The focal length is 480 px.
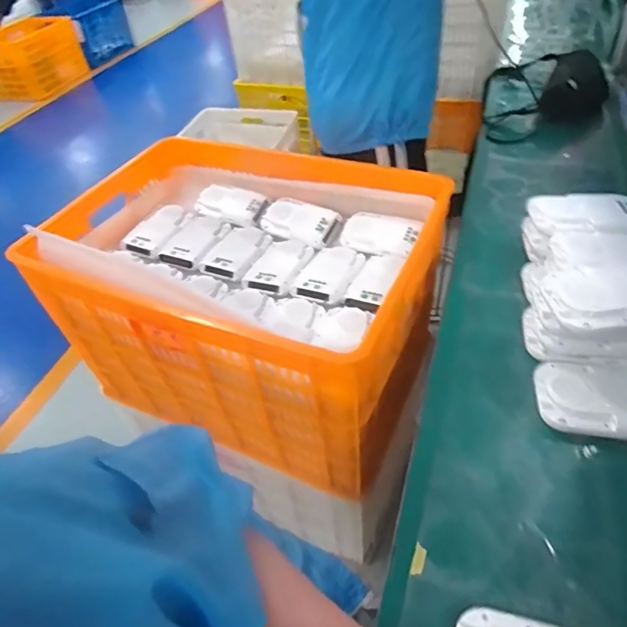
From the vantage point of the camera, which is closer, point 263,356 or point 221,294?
point 263,356

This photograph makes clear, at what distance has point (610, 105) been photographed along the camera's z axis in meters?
1.12

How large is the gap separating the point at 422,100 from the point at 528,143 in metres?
0.30

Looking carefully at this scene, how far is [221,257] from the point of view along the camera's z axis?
2.961ft

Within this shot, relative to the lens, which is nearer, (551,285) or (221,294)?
(551,285)

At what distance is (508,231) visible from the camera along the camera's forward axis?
82.7cm

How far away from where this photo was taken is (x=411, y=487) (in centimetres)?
53.7

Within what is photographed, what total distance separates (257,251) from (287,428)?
1.142ft

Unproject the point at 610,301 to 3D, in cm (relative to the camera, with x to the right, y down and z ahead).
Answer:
(34.0, -1.4, 54.9)

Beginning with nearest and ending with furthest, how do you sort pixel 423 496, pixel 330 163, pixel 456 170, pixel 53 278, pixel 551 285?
1. pixel 423 496
2. pixel 551 285
3. pixel 53 278
4. pixel 330 163
5. pixel 456 170

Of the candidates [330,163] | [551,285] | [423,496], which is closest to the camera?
[423,496]

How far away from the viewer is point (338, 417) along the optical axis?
0.69 m

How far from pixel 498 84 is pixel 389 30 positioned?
57.6 cm

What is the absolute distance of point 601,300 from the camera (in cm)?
55.2

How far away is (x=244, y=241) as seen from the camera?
3.125 feet

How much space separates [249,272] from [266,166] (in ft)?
1.07

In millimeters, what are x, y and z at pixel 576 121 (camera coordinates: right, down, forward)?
(609, -445, 1106)

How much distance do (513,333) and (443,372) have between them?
0.14m

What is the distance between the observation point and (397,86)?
0.90 metres

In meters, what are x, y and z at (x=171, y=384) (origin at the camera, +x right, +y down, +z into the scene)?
(-0.263, 0.131, 0.886)

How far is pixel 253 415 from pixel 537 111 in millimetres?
949

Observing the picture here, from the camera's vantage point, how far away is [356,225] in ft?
3.03

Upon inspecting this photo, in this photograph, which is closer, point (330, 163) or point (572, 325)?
point (572, 325)
